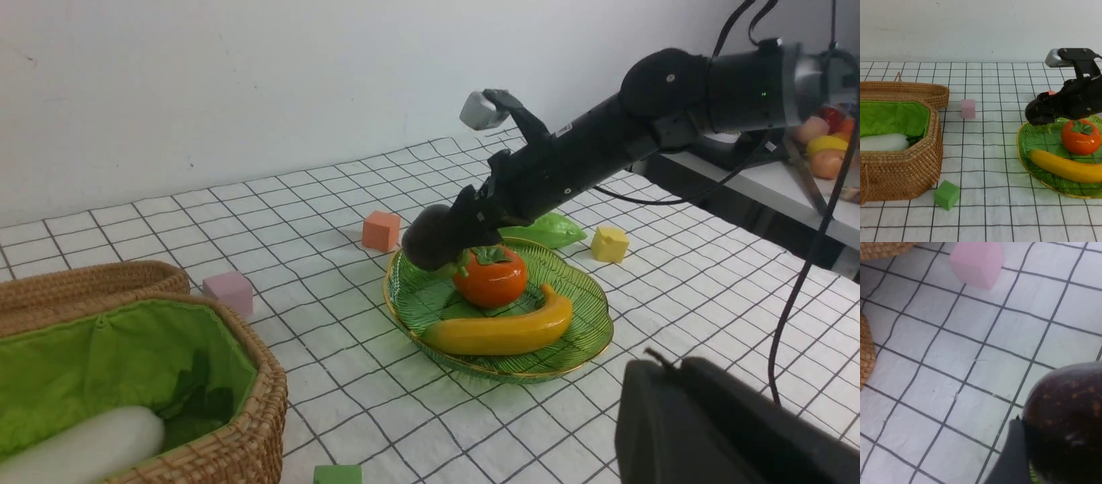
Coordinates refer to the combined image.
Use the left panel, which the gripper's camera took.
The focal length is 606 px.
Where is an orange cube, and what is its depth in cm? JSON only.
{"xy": [380, 231], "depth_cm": 73.5}
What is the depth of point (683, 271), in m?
0.826
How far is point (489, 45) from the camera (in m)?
1.022
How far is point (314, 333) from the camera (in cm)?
60.9
